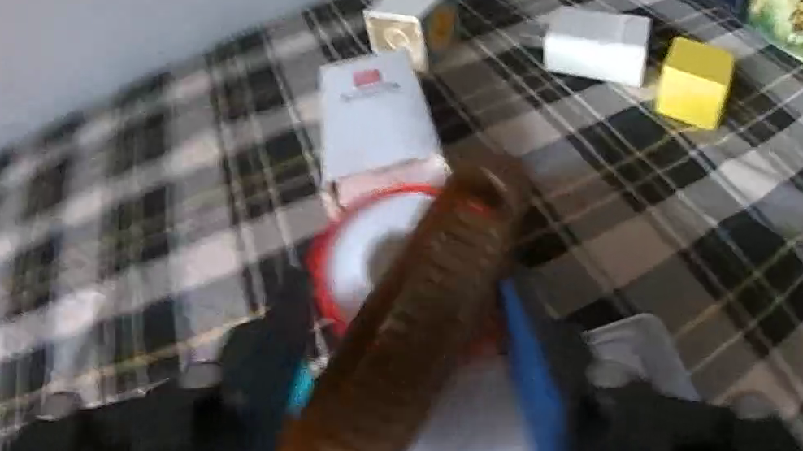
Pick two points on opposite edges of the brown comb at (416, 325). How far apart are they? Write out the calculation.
Actual size ≈ 2.4 cm
Edges: (369, 294), (462, 355)
Size in pixels = sqrt((462 - 369)^2 + (355 - 294)^2) = 111 px
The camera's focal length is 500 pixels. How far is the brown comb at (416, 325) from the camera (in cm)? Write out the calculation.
Depth = focal length * actual size / size in pixels = 500 * 2.4 / 111 = 10.8 cm
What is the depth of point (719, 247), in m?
0.14
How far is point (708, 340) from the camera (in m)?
0.12
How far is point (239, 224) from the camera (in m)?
0.19
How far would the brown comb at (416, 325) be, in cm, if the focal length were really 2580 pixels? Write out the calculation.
Depth = focal length * actual size / size in pixels = 2580 * 2.4 / 111 = 55.8 cm
